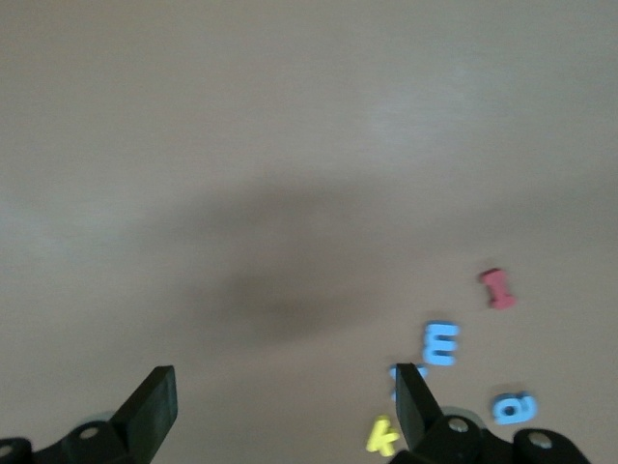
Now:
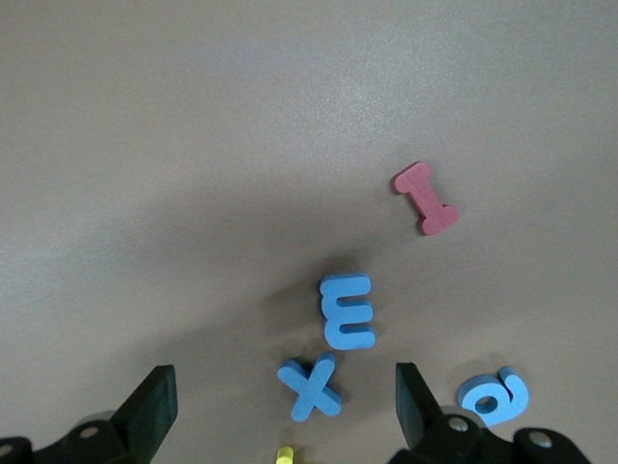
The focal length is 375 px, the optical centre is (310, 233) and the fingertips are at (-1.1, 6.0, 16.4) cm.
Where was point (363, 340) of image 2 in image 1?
[444, 360]
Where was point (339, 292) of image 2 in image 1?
[436, 332]
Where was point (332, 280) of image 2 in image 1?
[433, 324]
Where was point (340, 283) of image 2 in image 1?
[437, 327]
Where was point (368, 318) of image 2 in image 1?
[450, 349]
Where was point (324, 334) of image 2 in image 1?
[422, 354]
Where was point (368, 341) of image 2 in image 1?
[447, 362]
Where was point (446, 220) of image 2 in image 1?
[508, 303]
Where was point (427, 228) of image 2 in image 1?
[495, 305]
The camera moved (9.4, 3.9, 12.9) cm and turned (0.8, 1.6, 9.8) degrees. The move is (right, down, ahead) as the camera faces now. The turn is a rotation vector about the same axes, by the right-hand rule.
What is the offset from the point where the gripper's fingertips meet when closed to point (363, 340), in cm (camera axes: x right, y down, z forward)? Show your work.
Same point in image 1: (444, 360)
Lens distortion: small
Without the rotation = (444, 360) rotated by (-0.8, -1.6, -9.8) degrees = (453, 341)
Disparity in x = 453 - 363 = 90 px
Pixels from centre = 453 - 310 = 143 px
Depth = (focal length · move right - pixels from centre · move ahead) / disparity = (375 · 9.4 - 143 · 12.9) / 90 = (3525 - 1844.7) / 90 = 1680.3 / 90 = 18.7 cm
Right of the camera = (x - centre x) · depth / focal length = (363 - 310) · 18.7 / 375 = 2.6 cm
Down from the camera = (y - centre y) · depth / focal length = (340 - 233) · 18.7 / 375 = 5.3 cm
From the fingertips = (right, down, depth) - fingertips = (2.6, 5.3, 18.7) - (-1.1, 6.0, 16.4) = (3.7, -0.7, 2.3) cm
If I closed now, would that point be between the fingertips? no
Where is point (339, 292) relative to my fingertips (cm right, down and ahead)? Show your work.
Same point in image 1: (436, 332)
Lens distortion: small
Without the rotation = (436, 332) rotated by (-0.8, -1.6, -9.8) degrees = (440, 315)
Disparity in x = 440 - 339 = 101 px
Pixels from centre = 440 - 310 = 130 px
Depth = (focal length · move right - pixels from centre · move ahead) / disparity = (375 · 9.4 - 130 · 12.9) / 101 = (3525 - 1677) / 101 = 1848 / 101 = 18.3 cm
Right of the camera = (x - centre x) · depth / focal length = (339 - 310) · 18.3 / 375 = 1.4 cm
Down from the camera = (y - centre y) · depth / focal length = (292 - 233) · 18.3 / 375 = 2.9 cm
From the fingertips = (right, down, depth) - fingertips = (1.4, 2.9, 18.3) - (-1.1, 6.0, 16.4) = (2.5, -3.1, 1.9) cm
If I closed now, would that point be between the fingertips? no
